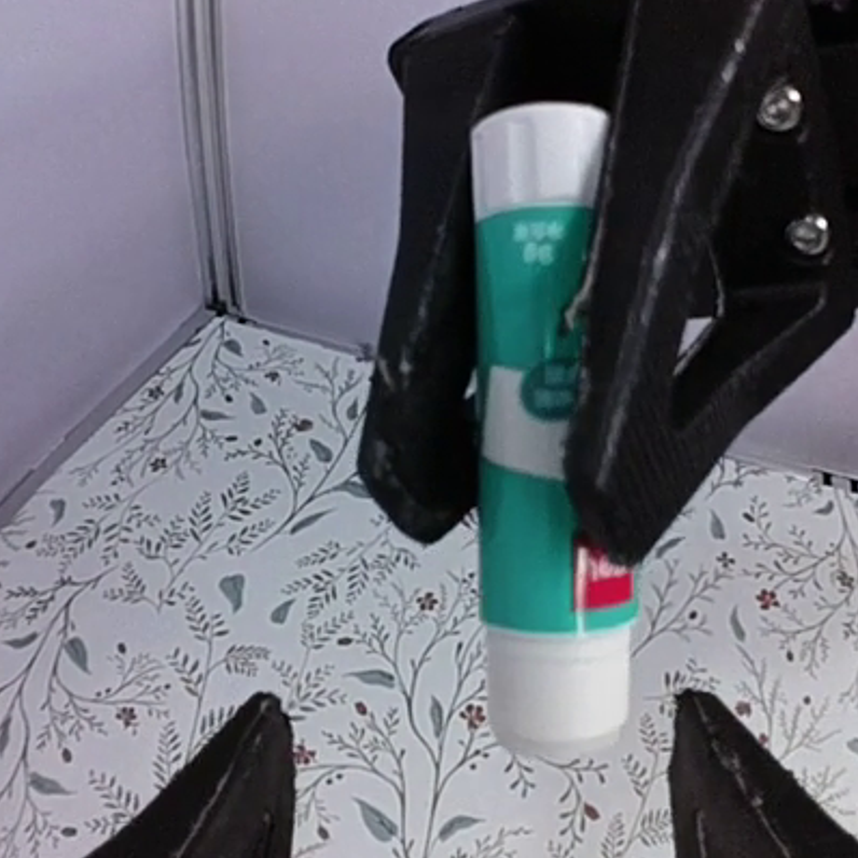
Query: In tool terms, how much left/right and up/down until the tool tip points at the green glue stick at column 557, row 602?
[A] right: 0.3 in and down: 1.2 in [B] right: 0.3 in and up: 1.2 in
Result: [B] right: 0.3 in and up: 1.2 in
